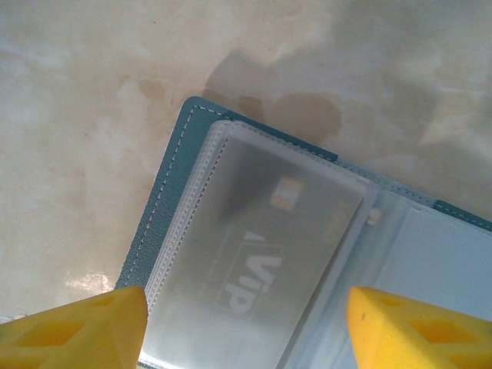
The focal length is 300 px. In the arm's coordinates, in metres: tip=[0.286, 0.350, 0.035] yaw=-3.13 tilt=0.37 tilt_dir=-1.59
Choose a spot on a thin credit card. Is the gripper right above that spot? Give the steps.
Thin credit card: at (272, 211)
Going straight down, the gripper lands at: (247, 283)
Gap right in the picture ≈ 0.008 m
Gap up in the picture ≈ 0.026 m
Picture right, in the arm's axes = (cos(yaw), sin(yaw)) = (cos(-3.13), sin(-3.13)) = (-1.000, -0.012)
Picture up, in the arm's axes = (-sin(yaw), cos(yaw)) = (0.012, -1.000)
Move = gap right × picture right + gap up × picture up = 0.008 × (-1.000, -0.012) + 0.026 × (0.012, -1.000) = (-0.008, -0.026) m
Goal = tip + move = (0.286, 0.350) + (-0.008, -0.026) = (0.278, 0.324) m
Length of the move = √((-0.008)² + (-0.026)²) = 0.027 m
Lined up (within 0.02 m)? 0.027 ≥ 0.02, so no
